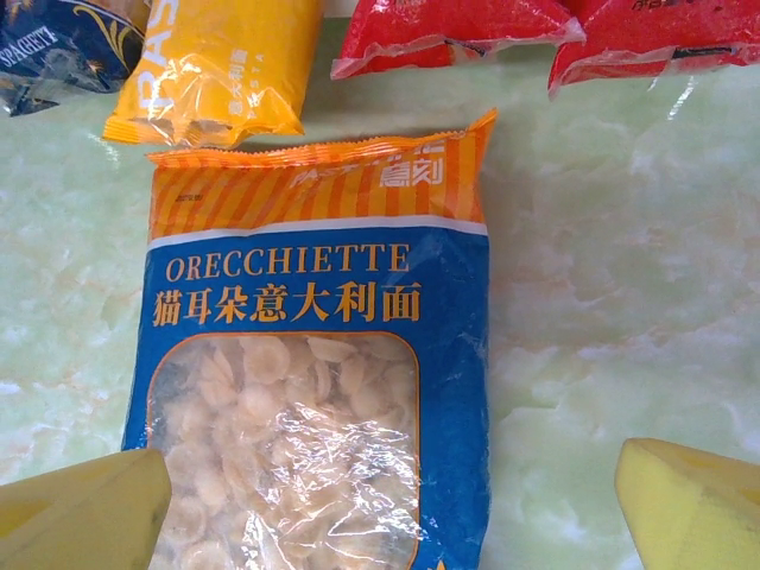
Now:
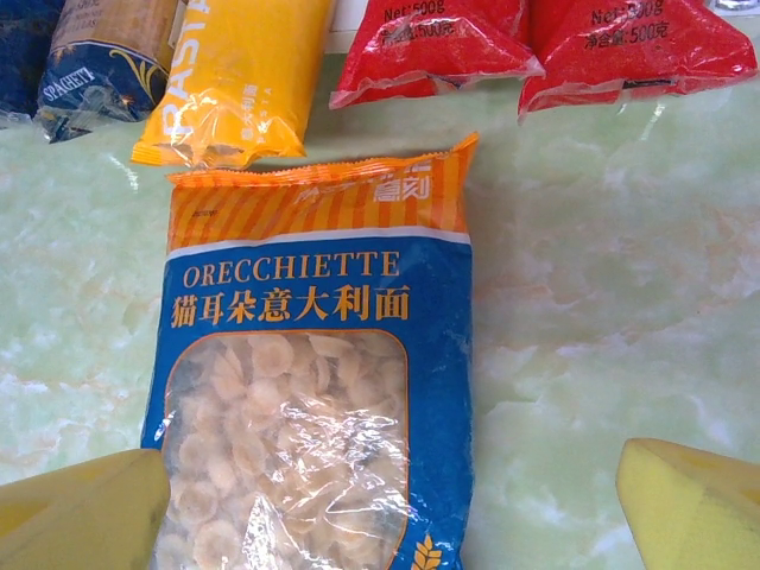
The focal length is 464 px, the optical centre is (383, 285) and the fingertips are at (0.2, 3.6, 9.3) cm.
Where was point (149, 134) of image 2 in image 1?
[122, 107]
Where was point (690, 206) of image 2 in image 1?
[726, 193]
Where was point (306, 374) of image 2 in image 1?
[305, 381]
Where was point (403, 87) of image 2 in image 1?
[416, 54]
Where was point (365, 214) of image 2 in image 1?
[370, 201]
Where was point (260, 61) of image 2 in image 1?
[250, 22]
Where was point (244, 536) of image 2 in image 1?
[235, 560]
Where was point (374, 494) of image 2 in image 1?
[381, 516]
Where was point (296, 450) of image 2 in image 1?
[293, 466]
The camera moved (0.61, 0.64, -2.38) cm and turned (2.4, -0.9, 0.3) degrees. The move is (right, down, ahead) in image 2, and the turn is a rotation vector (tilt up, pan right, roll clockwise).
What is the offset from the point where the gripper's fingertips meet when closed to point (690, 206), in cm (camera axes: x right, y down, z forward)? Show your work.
Same point in image 1: (726, 193)
Lens distortion: small
Without the rotation = (726, 193) rotated by (-2.4, 0.9, -0.3) degrees = (734, 210)
Shift in x = 734 - 690 = 44 px
Pixels from centre = 734 - 383 = 351 px
Depth = (focal length · move right - pixels from centre · move ahead) / shift = (464 · 0.61 - 351 · (-2.38)) / 44 = (283.04 - (-835.38)) / 44 = 1118.42 / 44 = 25.4 cm
Right of the camera ≈ 17.0 cm
Down from the camera ≈ -4.4 cm
Offset = (right, down, depth) - fingertips = (17.0, -4.4, 25.4) - (0.2, 3.6, 9.3) = (16.8, -8.0, 16.1) cm
Between the fingers? no
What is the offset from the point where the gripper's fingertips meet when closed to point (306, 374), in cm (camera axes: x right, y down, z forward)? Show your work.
Same point in image 1: (305, 381)
Lens distortion: small
Without the rotation = (305, 381) rotated by (-2.4, 0.9, -0.3) degrees = (312, 402)
Shift in y = 402 - 374 = 28 px
Pixels from centre = 402 - 285 = 117 px
Depth = (focal length · move down - pixels from centre · move ahead) / shift = (464 · 0.64 - 117 · (-2.38)) / 28 = (296.96 - (-278.46)) / 28 = 575.42 / 28 = 20.6 cm
Right of the camera = (x - centre x) · depth / focal length = (306 - 383) · 20.6 / 464 = -3.4 cm
Down from the camera = (y - centre y) · depth / focal length = (374 - 285) · 20.6 / 464 = 4.0 cm
Offset = (right, down, depth) - fingertips = (-3.4, 4.0, 20.6) - (0.2, 3.6, 9.3) = (-3.6, 0.4, 11.3) cm
Between the fingers? no
